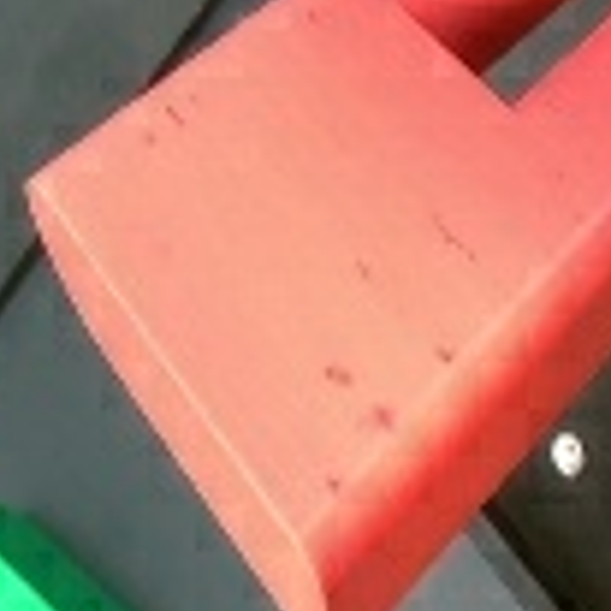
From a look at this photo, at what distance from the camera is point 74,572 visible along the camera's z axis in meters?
0.376

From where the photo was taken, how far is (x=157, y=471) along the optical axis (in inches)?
15.11

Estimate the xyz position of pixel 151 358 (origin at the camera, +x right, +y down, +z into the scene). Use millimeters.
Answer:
(-19, 5, 120)

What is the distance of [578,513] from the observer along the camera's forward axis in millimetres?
292

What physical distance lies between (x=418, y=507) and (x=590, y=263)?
0.113ft

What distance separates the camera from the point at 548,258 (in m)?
0.118

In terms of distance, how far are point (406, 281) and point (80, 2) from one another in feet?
1.087

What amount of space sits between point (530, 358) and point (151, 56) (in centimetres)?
33.2

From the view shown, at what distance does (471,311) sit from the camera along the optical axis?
0.379 feet

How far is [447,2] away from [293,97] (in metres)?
0.033

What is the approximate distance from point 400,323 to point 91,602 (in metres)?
0.270

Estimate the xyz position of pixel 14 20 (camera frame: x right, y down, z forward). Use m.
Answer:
(-0.119, -0.090, 0.416)

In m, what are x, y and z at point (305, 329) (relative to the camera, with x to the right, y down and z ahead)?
(0.000, 0.002, 0.116)

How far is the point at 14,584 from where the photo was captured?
13.29 inches

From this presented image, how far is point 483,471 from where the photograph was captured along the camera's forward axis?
4.77 inches

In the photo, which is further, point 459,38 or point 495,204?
point 459,38

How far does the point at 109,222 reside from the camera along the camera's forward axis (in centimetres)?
12.7

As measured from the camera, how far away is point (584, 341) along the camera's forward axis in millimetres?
127

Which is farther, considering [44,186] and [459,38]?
[459,38]
